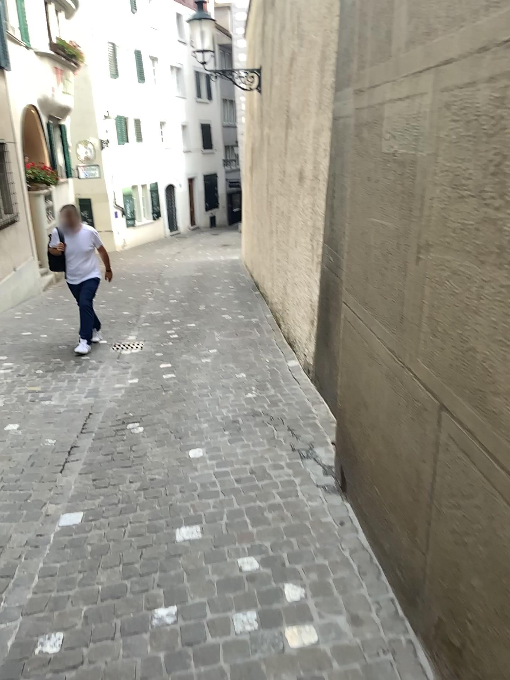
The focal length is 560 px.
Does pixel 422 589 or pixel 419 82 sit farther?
pixel 422 589

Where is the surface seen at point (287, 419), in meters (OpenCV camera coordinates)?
(0.22, 0.58, 3.78)

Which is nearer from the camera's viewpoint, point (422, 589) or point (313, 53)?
point (422, 589)

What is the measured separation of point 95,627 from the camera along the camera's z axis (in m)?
2.02

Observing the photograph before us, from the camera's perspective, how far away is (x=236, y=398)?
14.0 ft

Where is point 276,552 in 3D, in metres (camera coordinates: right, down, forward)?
(0.09, 0.92, 2.36)

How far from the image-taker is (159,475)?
10.3ft

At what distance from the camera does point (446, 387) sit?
1550 mm

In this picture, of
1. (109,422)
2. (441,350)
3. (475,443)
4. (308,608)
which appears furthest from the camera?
(109,422)

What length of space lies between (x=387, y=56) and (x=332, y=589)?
191cm

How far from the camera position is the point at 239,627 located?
196 centimetres

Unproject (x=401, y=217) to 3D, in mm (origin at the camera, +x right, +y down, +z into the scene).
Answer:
(481, -374, 1841)

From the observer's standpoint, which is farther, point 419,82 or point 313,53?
point 313,53

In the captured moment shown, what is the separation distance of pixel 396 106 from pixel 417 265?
55cm

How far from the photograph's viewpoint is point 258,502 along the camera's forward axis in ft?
9.05

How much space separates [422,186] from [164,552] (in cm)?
180

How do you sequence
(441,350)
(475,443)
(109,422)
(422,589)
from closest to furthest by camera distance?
(475,443) < (441,350) < (422,589) < (109,422)

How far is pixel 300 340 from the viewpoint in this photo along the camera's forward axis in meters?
4.86

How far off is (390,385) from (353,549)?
78 centimetres

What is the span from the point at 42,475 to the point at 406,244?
8.16 ft

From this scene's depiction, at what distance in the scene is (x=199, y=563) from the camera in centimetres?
233

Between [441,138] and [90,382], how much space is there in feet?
13.3

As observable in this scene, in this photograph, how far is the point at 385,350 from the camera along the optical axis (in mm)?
2070
